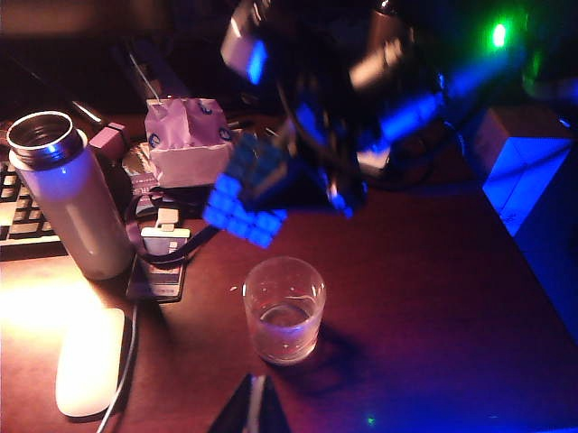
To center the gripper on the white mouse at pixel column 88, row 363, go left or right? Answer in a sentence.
To grasp the white mouse at pixel column 88, row 363, the jaws have to slide left.
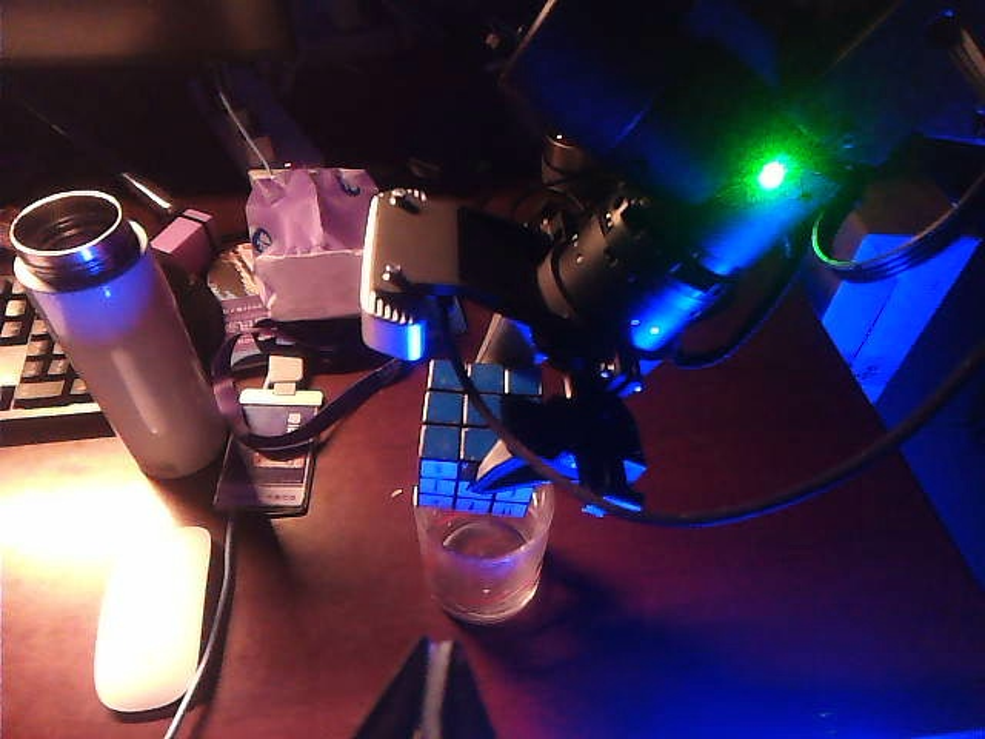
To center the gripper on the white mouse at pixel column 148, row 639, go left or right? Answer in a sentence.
To grasp the white mouse at pixel column 148, row 639, the jaws have to slide left.
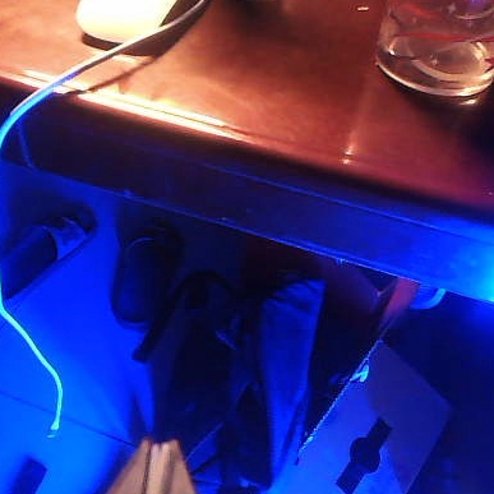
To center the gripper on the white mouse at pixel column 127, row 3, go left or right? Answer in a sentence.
To grasp the white mouse at pixel column 127, row 3, the jaws have to slide left.
